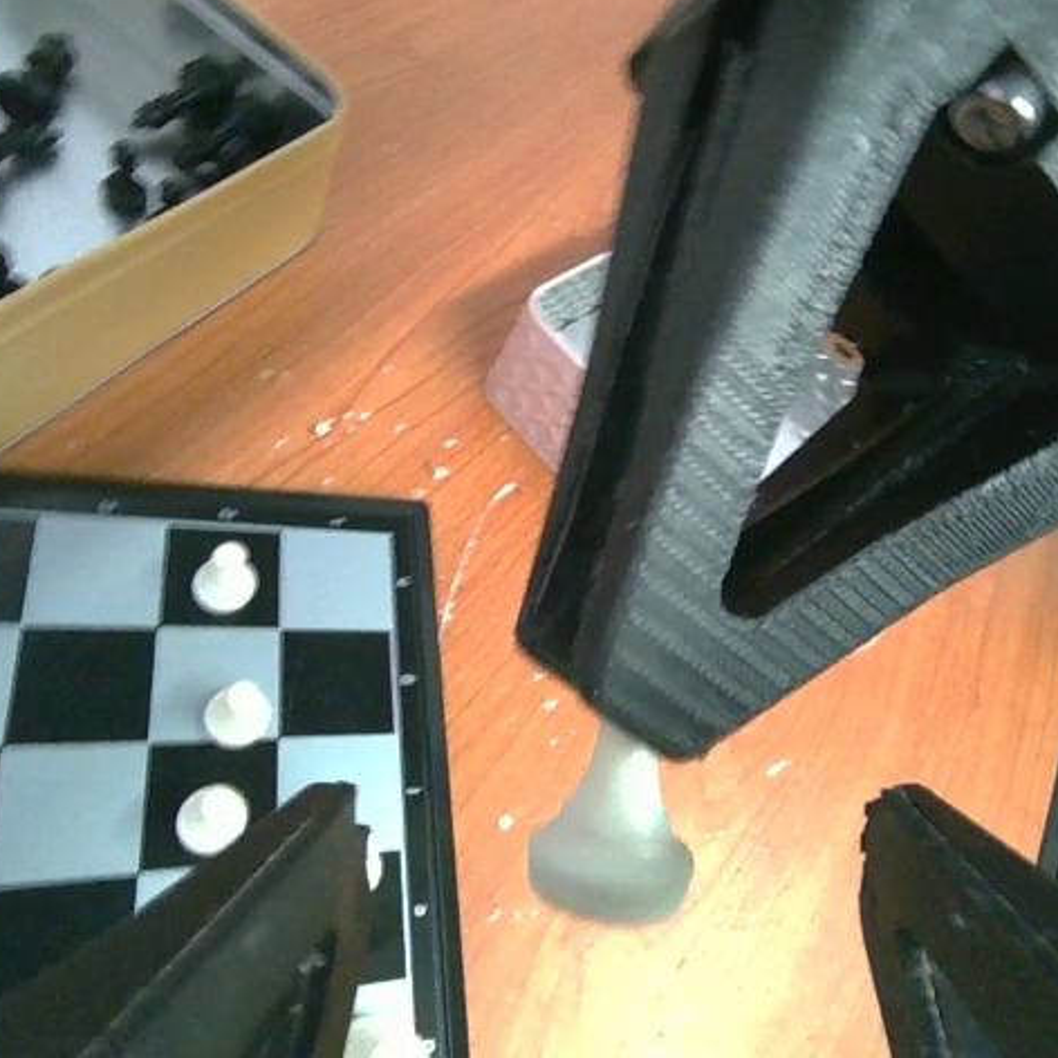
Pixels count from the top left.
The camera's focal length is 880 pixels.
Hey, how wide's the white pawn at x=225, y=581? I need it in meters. 0.015 meters.
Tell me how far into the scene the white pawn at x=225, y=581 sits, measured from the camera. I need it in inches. 9.4 inches.
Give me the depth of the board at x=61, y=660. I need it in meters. 0.222 meters.
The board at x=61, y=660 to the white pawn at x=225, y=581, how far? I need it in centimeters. 4.3 centimeters.
